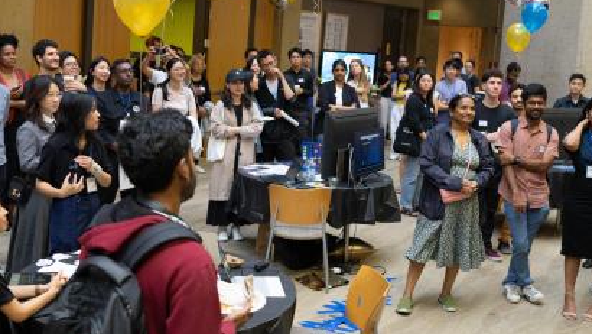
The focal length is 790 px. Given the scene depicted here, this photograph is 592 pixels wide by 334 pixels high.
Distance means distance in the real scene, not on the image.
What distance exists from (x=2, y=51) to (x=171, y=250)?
4979 mm

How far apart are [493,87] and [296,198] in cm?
273

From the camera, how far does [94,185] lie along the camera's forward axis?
464 cm

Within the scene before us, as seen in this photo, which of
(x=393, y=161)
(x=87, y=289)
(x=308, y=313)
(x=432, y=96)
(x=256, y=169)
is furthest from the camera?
(x=393, y=161)

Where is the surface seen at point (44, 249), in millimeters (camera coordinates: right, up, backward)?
(-1509, -494, -4655)

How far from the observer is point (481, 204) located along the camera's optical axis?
739 cm

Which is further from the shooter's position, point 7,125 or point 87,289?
point 7,125

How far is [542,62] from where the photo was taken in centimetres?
1298

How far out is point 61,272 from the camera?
3417mm

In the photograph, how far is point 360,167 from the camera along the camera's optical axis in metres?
6.32

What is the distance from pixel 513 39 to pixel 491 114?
4.03 m

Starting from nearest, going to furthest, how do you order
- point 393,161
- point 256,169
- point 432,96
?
point 256,169, point 432,96, point 393,161

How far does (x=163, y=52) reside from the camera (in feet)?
32.6

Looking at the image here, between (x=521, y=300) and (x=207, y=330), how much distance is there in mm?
4842

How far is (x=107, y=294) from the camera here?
185cm

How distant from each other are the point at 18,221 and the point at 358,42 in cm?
1429

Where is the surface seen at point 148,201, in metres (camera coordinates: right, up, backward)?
(-0.39, -0.09, -2.04)

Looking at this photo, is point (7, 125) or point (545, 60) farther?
point (545, 60)

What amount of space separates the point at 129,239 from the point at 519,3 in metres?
10.8

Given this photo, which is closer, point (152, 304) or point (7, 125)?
point (152, 304)

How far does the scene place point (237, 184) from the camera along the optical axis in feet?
21.8

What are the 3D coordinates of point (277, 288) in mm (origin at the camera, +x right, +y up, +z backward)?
(-88, -571, -3762)

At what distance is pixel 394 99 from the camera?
13.7m
